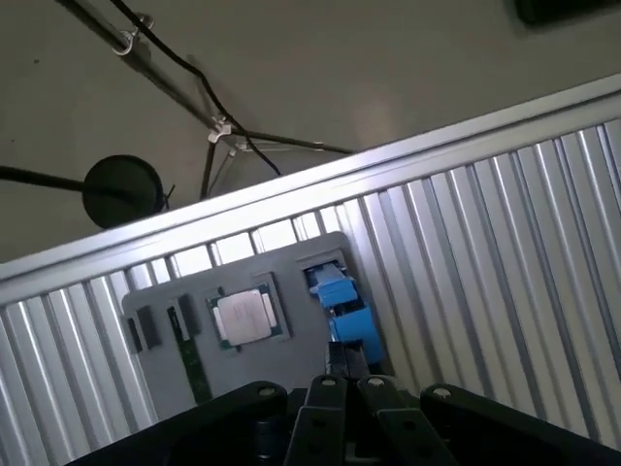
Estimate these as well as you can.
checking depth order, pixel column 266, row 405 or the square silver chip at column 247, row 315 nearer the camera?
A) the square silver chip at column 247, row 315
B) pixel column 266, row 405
B)
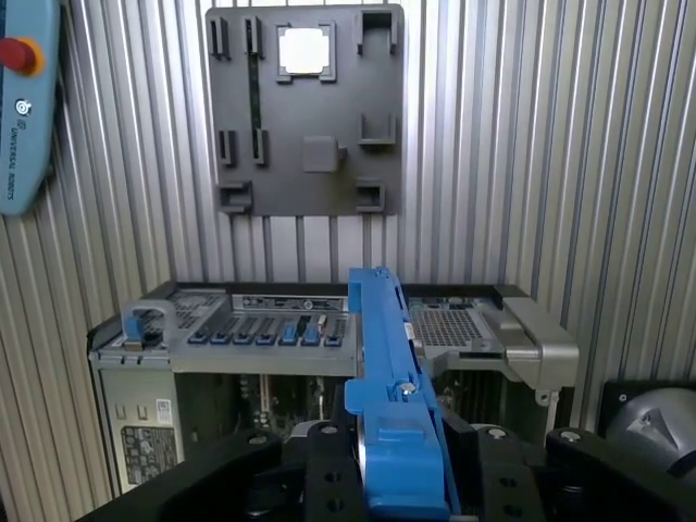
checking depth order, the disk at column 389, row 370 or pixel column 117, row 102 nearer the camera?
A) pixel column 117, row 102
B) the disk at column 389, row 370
B)
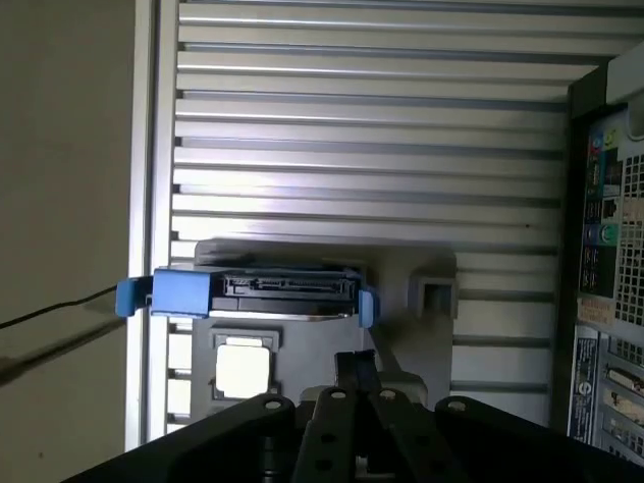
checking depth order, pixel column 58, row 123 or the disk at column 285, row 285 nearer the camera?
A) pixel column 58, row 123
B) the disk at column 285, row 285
B)
